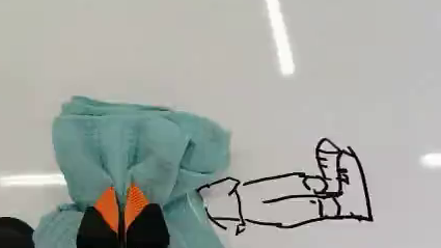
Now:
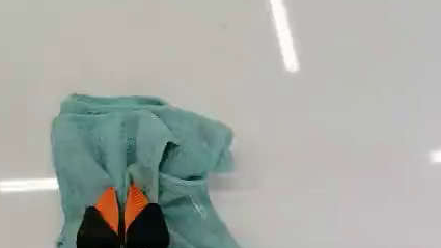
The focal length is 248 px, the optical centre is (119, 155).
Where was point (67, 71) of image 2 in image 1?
[82, 27]
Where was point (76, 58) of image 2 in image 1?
[89, 18]
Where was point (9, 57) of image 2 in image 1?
[31, 16]
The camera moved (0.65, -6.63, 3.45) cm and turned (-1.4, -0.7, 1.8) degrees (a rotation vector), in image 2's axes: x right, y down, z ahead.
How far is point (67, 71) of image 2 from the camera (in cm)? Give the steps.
In image 1: (82, 27)
Lens distortion: small
With the camera's turn undone = (82, 27) rotated by (1.4, 0.7, -1.8) degrees = (80, 21)
Disparity in y = 21 - 71 = -50 px
Pixels from centre = 21 - 155 = -134 px
Depth = (focal length * move down - pixels from centre * move ahead) / disparity = (248 * (-6.63) - (-134) * 3.45) / (-50) = (-1644.24 - (-462.3)) / (-50) = -1181.94 / (-50) = 23.6 cm
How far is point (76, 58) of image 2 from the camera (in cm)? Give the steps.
In image 1: (89, 18)
Lens distortion: small
With the camera's turn undone = (89, 18) rotated by (1.4, 0.7, -1.8) degrees = (87, 11)
Disparity in y = 11 - 58 = -47 px
Pixels from centre = 11 - 155 = -144 px
Depth = (focal length * move down - pixels from centre * move ahead) / disparity = (248 * (-6.63) - (-144) * 3.45) / (-47) = (-1644.24 - (-496.8)) / (-47) = -1147.44 / (-47) = 24.4 cm
